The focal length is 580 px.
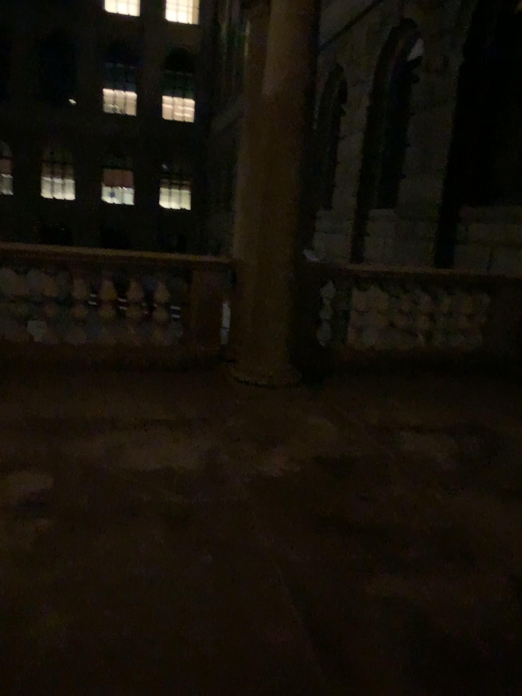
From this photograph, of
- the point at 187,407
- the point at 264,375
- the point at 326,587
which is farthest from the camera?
the point at 264,375

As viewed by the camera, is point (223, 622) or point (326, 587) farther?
point (326, 587)

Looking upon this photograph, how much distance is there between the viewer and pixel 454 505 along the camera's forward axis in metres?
2.89

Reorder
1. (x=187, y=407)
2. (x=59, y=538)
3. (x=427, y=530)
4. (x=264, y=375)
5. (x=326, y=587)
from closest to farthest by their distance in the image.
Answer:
(x=326, y=587), (x=59, y=538), (x=427, y=530), (x=187, y=407), (x=264, y=375)

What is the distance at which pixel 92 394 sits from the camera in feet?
13.5

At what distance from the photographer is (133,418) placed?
3713 millimetres

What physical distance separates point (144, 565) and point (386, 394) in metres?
2.94

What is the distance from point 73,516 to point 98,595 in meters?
0.57

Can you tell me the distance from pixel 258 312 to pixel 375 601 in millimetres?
2632

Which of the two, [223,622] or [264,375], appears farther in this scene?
[264,375]

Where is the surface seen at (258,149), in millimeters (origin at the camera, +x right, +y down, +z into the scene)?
(-13, -1440, 4348)

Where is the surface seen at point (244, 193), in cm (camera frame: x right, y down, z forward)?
(-13, -122, 477)

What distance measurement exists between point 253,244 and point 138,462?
2080 mm

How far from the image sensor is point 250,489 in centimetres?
289

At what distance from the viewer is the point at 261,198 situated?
4.33 meters

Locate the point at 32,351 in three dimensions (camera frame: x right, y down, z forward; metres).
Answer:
(-1.87, 0.09, 4.74)

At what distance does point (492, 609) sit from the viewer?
6.90 ft

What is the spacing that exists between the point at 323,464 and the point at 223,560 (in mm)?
1117

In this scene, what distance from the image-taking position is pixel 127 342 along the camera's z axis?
15.9ft

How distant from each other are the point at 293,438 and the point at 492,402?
6.68 ft

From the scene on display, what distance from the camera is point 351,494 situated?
2.92 meters

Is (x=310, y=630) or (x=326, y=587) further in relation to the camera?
(x=326, y=587)

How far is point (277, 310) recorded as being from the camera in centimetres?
433
